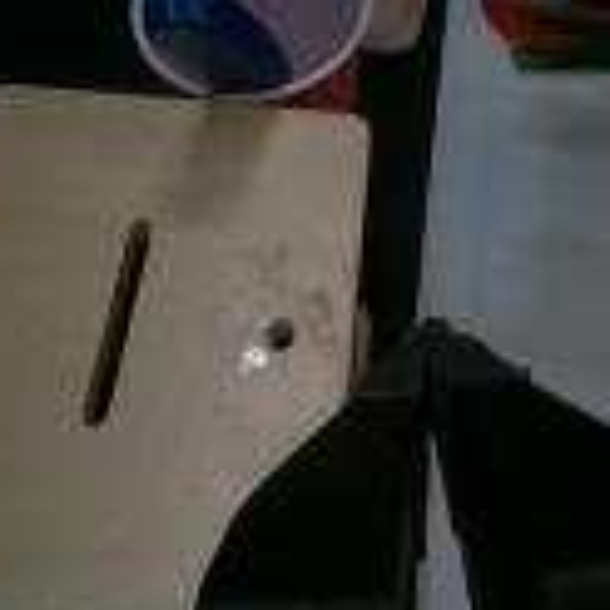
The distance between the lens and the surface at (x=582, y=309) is 37cm.
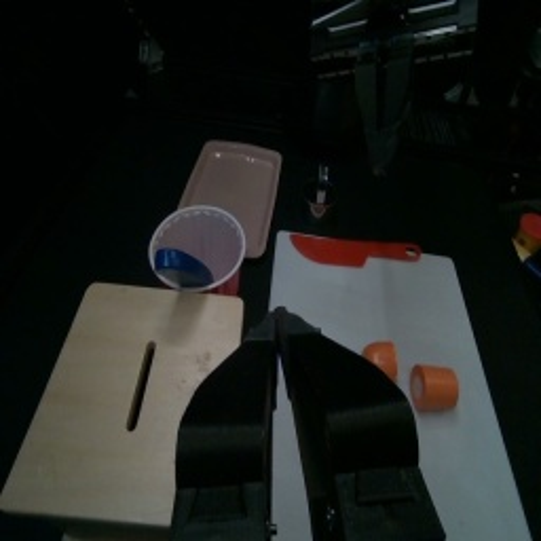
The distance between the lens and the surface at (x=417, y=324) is 44cm.
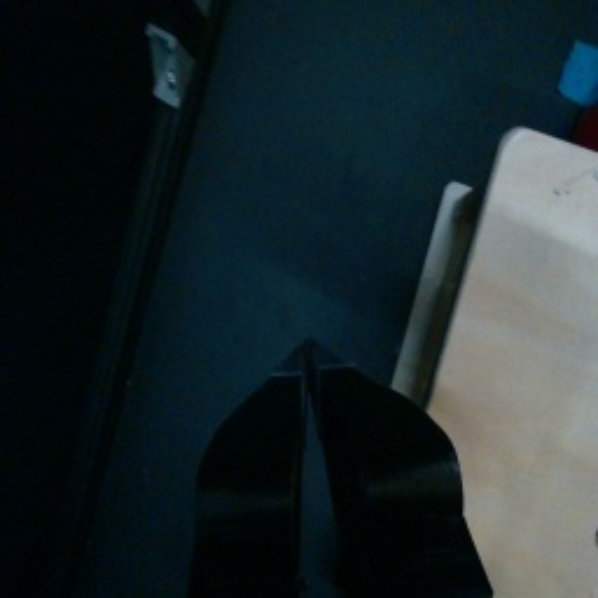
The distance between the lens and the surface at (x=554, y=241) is 17cm.
